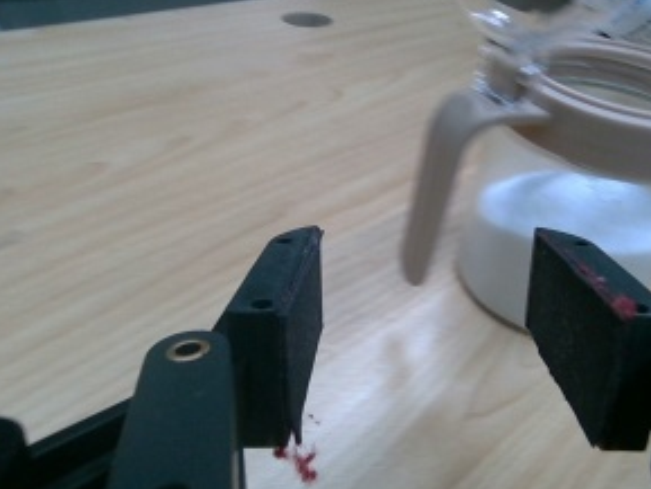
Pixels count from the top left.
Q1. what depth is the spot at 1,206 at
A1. About 0.241 m.

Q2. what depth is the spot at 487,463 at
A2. About 0.146 m.

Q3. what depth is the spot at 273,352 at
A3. About 0.074 m.

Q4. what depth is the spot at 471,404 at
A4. About 0.162 m.

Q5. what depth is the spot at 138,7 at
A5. About 1.546 m.

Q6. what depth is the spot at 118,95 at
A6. About 0.335 m.

